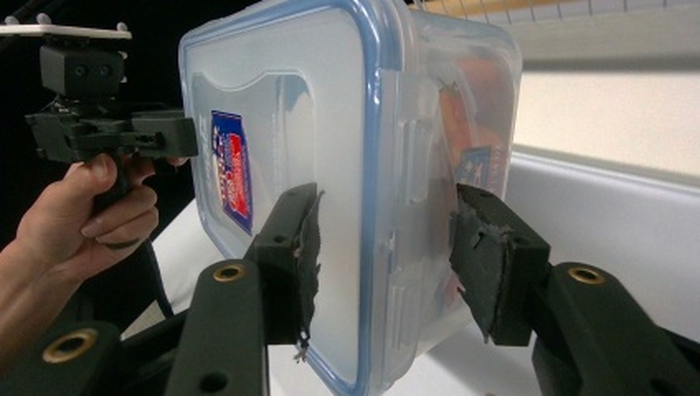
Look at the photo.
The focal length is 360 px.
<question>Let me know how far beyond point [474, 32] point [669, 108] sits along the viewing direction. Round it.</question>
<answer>11 cm</answer>
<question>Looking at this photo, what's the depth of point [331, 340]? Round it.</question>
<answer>11 cm</answer>
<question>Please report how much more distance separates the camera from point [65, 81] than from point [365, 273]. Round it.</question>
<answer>14 cm</answer>
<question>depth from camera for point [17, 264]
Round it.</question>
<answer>25 cm</answer>
